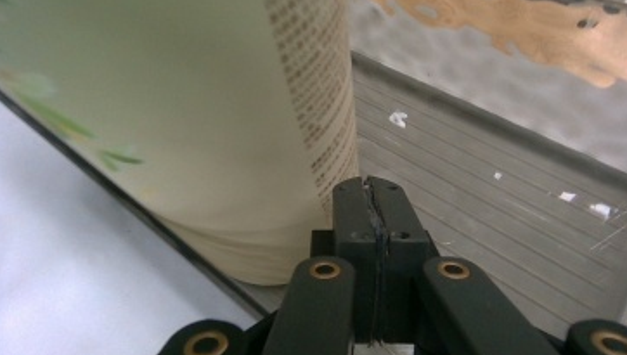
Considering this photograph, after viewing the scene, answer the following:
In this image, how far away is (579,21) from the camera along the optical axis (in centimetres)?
13.7

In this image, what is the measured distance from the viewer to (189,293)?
17.4 centimetres

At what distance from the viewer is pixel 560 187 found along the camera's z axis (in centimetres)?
17.1

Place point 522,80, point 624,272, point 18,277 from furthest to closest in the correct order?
point 18,277, point 522,80, point 624,272

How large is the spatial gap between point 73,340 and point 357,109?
0.177 meters

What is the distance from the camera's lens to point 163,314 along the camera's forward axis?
0.171m

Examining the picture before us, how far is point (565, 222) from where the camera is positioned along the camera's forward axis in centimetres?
16.3

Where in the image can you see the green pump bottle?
(180,109)

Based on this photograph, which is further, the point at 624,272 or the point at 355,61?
the point at 355,61

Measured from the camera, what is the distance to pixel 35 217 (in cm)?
20.9

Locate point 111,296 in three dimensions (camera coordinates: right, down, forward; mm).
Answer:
(-94, 56, 179)

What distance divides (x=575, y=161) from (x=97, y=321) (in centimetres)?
23.7

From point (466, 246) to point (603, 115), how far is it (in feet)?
0.268

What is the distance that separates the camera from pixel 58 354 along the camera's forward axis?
16.9 cm

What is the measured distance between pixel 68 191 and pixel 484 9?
0.230 metres

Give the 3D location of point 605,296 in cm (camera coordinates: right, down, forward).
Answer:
(11.9, 4.9, 14.5)

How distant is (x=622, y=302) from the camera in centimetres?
14.3

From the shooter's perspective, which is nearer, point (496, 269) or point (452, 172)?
point (496, 269)
